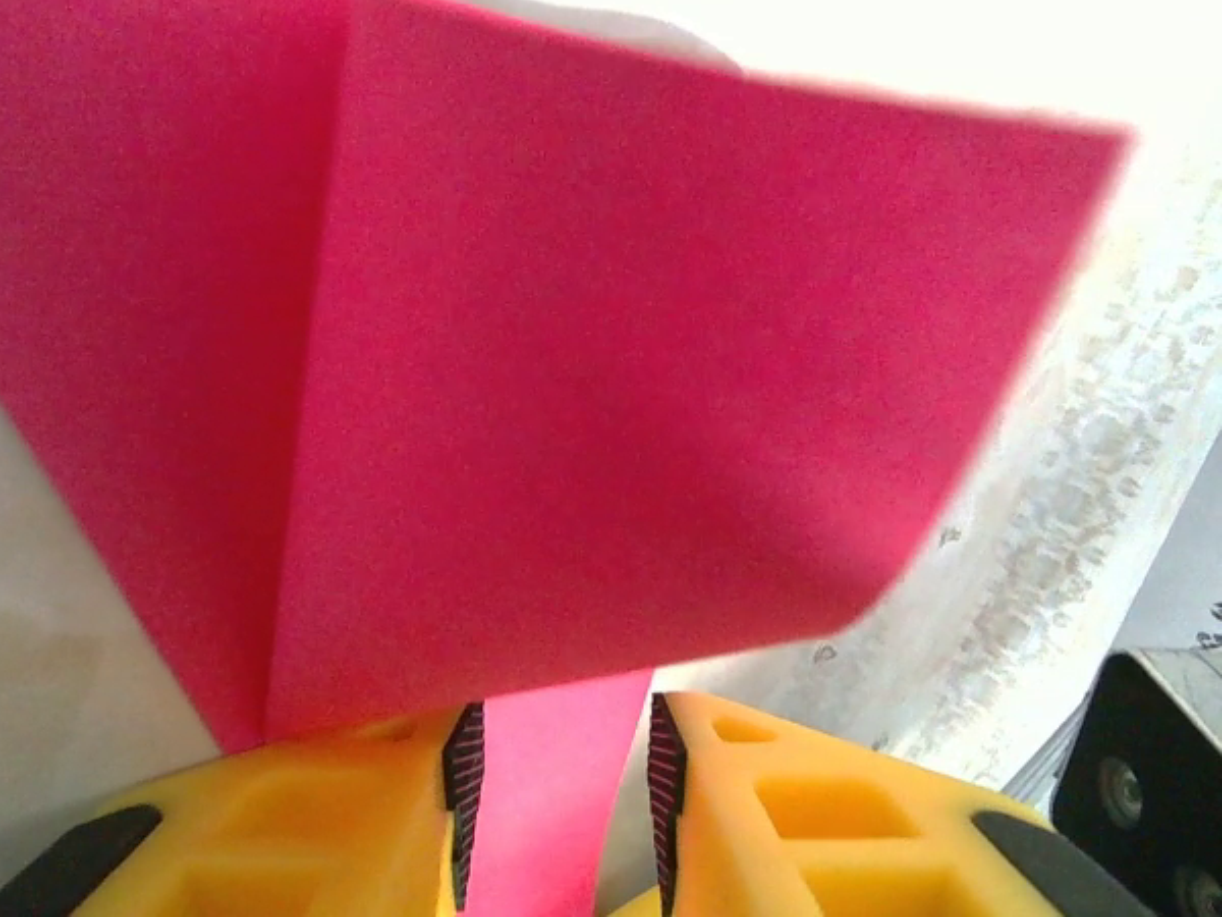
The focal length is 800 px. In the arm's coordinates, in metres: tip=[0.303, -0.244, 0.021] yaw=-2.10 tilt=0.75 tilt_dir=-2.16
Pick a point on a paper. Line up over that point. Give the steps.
Paper: pixel (451, 355)
Where the gripper would land: (532, 701)
Offset right in the image ≈ -0.008 m
Offset up in the image ≈ 0.047 m
Image right, in the arm's axes = (cos(yaw), sin(yaw)) = (cos(-2.10), sin(-2.10)) = (-0.505, -0.863)
Image up, in the arm's axes = (-sin(yaw), cos(yaw)) = (0.863, -0.505)
Move = offset right × image right + offset up × image up = -0.008 × (-0.505, -0.863) + 0.047 × (0.863, -0.505) = (0.045, -0.017) m
New position = tip + move = (0.303, -0.244) + (0.045, -0.017) = (0.348, -0.261) m
Distance to move = √(0.045² + (-0.017)²) = 0.048 m
Lined up before moving (within 0.02 m)? 0.048 ≥ 0.02, so no
